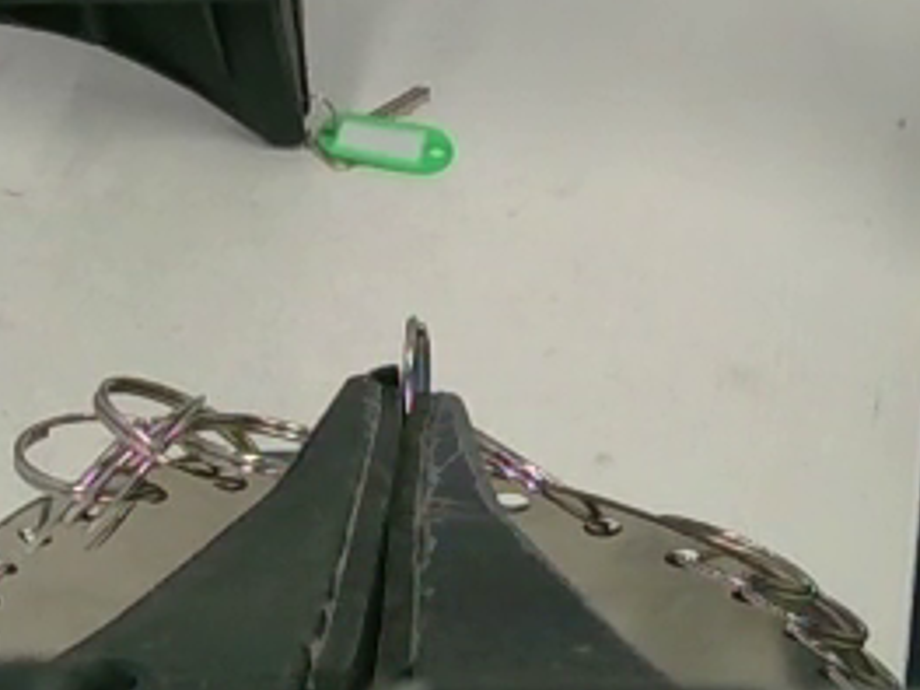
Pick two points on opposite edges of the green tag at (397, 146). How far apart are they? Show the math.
Real size: about 4.7 cm
Endpoints: (320, 135), (451, 154)
Size in the image = sqrt((451 - 320)^2 + (154 - 135)^2) = 132 px
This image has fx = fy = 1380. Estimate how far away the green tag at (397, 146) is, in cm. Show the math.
Distance = focal length * real size / size in the image = 1380 * 4.7 / 132 = 49.1 cm
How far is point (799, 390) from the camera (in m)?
0.43
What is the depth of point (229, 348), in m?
0.43
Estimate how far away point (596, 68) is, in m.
0.53
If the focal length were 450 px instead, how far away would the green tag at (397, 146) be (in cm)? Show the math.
Distance = focal length * real size / size in the image = 450 * 4.7 / 132 = 16.0 cm
